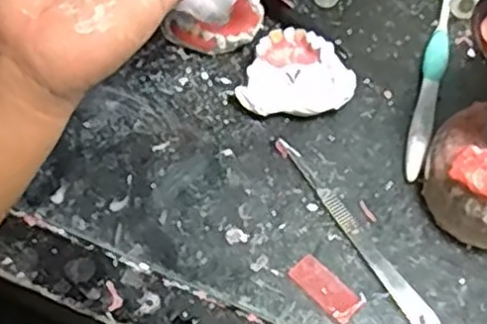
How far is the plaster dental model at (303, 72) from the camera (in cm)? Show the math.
Edges: (235, 88), (356, 88)
Physical size ≈ 7.4 cm
Size in the image = 356 − 235 = 121 px
Focal length ≈ 730 px
Depth = focal length × physical size ÷ size in the image = 730 × 7.4 ÷ 121 = 44.6 cm
